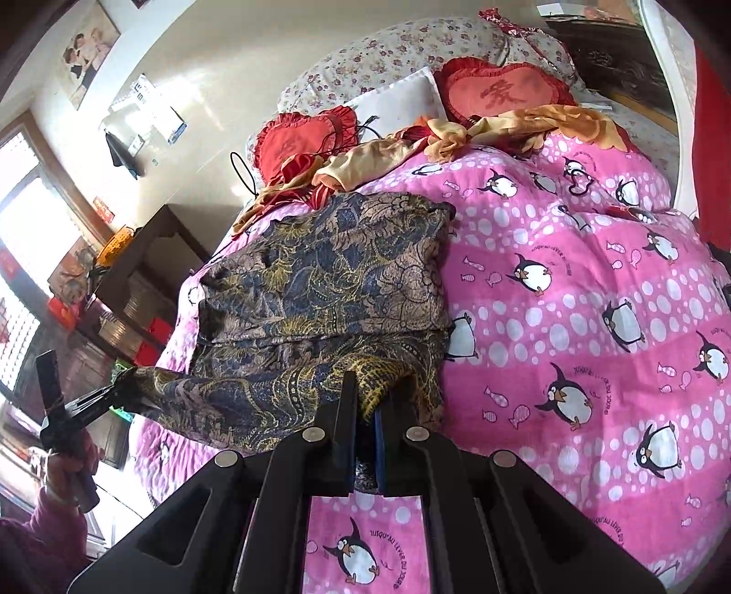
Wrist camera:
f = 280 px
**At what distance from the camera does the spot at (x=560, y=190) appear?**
325 mm.

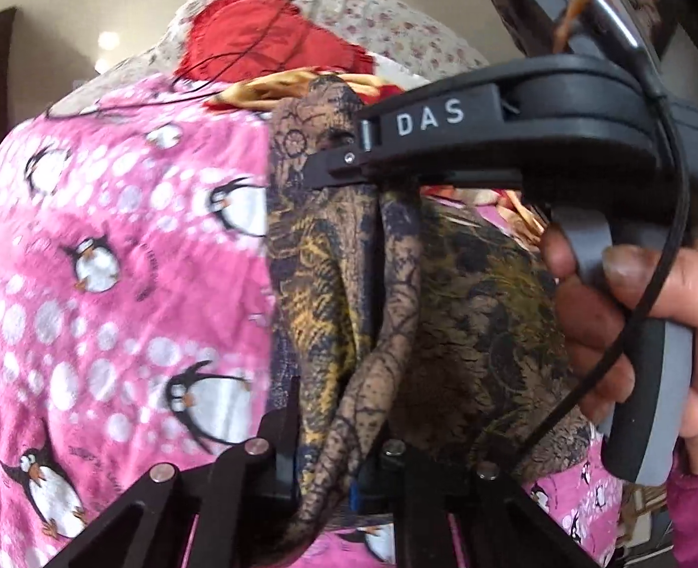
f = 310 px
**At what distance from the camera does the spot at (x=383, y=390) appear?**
78 mm.

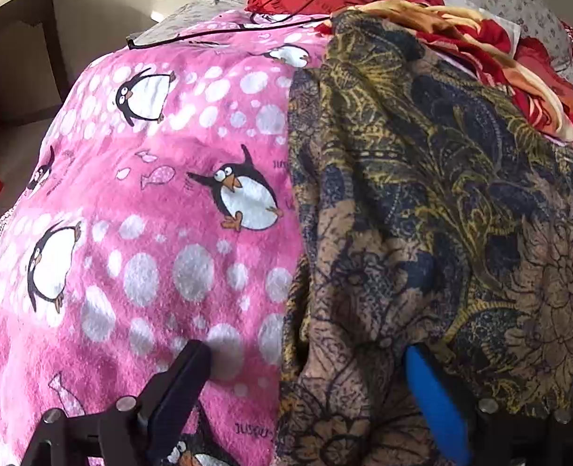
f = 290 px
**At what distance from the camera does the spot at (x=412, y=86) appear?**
149 mm.

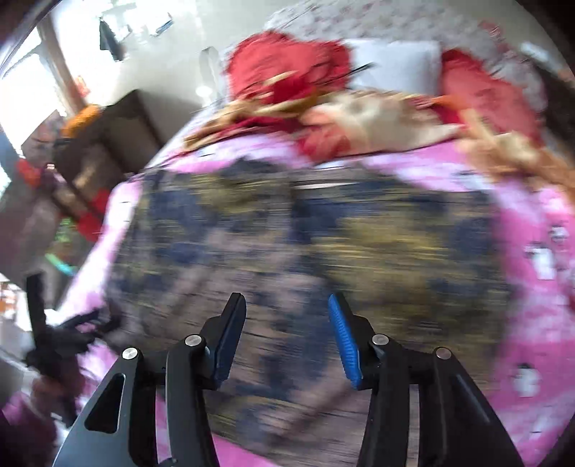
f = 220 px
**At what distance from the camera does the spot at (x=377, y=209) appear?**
163 mm.

